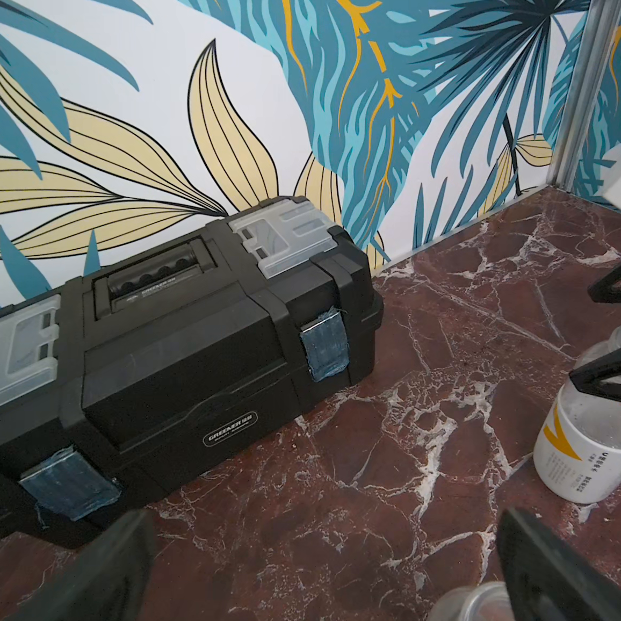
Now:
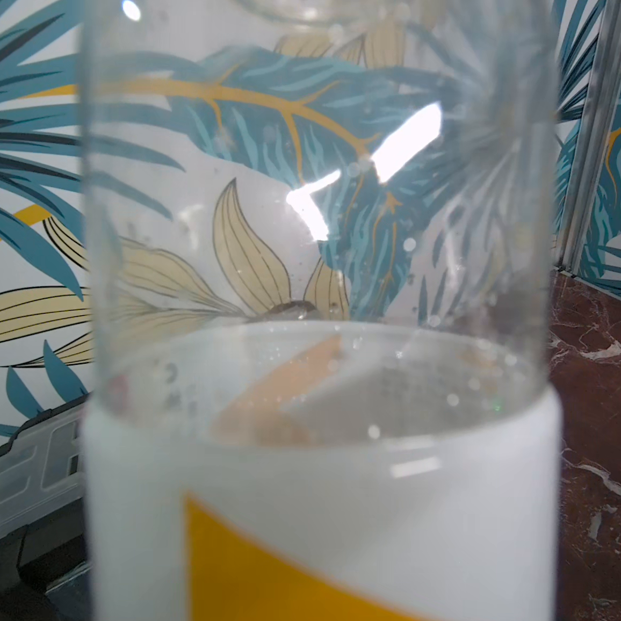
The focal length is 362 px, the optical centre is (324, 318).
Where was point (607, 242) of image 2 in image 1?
[604, 155]
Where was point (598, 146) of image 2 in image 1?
[603, 44]
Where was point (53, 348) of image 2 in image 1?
[10, 237]
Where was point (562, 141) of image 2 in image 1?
[567, 36]
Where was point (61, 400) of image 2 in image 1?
[23, 298]
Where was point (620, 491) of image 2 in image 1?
hidden
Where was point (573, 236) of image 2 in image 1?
[569, 150]
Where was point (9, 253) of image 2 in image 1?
out of view
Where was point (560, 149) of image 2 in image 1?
[563, 46]
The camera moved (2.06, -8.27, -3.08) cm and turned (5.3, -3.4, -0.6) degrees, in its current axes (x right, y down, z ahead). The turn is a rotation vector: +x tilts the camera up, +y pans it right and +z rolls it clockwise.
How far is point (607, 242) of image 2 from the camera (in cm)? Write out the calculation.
In image 1: (604, 155)
Lens distortion: small, but non-square pixels can throw off triangulation
Depth: about 70.4 cm
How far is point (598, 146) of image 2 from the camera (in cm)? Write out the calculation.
In image 1: (603, 44)
Lens distortion: small, but non-square pixels can throw off triangulation
Depth: about 64.7 cm
